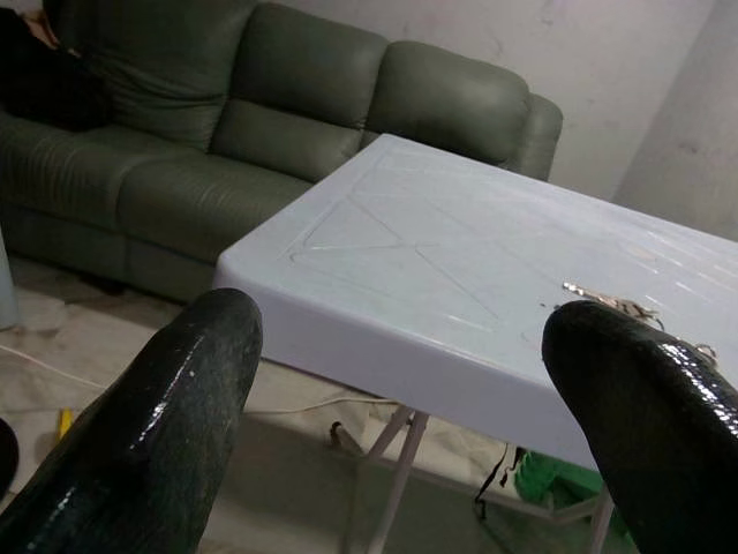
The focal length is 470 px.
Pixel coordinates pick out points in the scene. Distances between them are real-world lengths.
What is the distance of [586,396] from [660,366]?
2.0 cm

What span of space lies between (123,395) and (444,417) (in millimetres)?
194

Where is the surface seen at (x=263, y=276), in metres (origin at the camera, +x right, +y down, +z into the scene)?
(-0.058, 0.000, 0.244)

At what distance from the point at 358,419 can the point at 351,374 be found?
103.4 centimetres

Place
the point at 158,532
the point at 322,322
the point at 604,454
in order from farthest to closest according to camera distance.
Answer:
the point at 322,322, the point at 604,454, the point at 158,532

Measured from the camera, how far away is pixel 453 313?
275mm

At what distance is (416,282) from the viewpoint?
0.304 m

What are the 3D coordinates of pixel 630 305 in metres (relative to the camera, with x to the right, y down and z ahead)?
(0.198, 0.023, 0.366)

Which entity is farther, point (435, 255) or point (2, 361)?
point (2, 361)

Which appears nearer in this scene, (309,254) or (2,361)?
(309,254)

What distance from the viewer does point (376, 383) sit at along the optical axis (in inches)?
9.38

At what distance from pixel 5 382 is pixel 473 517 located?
3.519 feet

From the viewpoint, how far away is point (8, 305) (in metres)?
1.151

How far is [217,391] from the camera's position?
75mm

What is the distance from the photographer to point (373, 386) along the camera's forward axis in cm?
23.8

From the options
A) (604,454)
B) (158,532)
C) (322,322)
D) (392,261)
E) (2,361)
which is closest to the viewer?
(158,532)

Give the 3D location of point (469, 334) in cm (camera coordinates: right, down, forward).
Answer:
(5.1, 3.2, 25.6)

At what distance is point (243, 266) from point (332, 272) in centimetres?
5.3

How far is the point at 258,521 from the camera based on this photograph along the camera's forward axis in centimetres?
89.6

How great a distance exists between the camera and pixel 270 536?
87.5cm

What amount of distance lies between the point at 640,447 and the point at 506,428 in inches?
6.67

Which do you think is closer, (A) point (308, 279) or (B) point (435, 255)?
(A) point (308, 279)

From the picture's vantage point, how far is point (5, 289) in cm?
112.9
